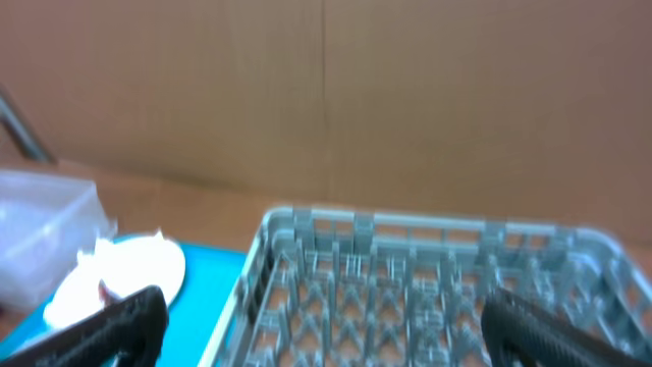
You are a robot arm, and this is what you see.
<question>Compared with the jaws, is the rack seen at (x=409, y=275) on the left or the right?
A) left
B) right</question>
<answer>B)</answer>
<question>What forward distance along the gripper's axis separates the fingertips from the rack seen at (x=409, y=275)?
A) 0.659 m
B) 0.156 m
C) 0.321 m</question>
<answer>C)</answer>
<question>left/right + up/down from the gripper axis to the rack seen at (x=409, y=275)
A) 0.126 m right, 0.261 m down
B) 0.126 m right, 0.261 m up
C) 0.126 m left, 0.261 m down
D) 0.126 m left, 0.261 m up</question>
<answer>A)</answer>
